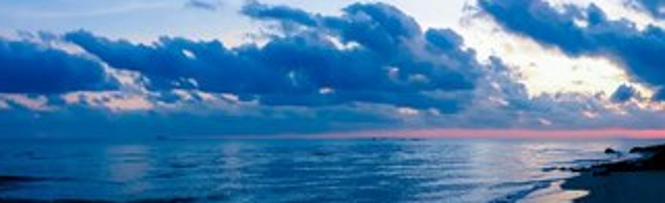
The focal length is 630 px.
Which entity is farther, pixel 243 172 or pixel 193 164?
pixel 193 164

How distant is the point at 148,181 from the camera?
37.4m

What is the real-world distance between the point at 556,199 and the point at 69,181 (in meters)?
28.6

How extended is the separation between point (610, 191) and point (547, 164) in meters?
33.4

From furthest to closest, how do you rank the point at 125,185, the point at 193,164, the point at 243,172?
the point at 193,164
the point at 243,172
the point at 125,185

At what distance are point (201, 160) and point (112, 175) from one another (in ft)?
84.7

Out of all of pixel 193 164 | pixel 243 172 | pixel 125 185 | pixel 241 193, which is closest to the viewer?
pixel 241 193

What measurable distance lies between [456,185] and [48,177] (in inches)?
1064

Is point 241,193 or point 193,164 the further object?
point 193,164

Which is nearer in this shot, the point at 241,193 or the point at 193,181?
the point at 241,193

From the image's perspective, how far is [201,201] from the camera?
80.7ft

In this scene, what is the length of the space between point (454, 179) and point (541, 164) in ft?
73.3

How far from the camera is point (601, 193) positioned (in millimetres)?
22254

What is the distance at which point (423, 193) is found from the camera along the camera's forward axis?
26799 mm

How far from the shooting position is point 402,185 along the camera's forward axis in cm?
3171

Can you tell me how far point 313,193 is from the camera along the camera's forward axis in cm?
2782

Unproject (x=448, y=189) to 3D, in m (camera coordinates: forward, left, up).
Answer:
(28.78, -5.41, -4.08)

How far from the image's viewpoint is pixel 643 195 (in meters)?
19.4

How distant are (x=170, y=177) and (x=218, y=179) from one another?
14.2ft

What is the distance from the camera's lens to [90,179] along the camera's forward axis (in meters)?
40.4

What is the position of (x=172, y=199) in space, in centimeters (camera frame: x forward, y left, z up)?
(2557, 605, -384)

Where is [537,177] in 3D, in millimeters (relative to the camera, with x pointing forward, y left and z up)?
(37226, -12544, -4613)

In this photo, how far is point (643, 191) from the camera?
2079cm
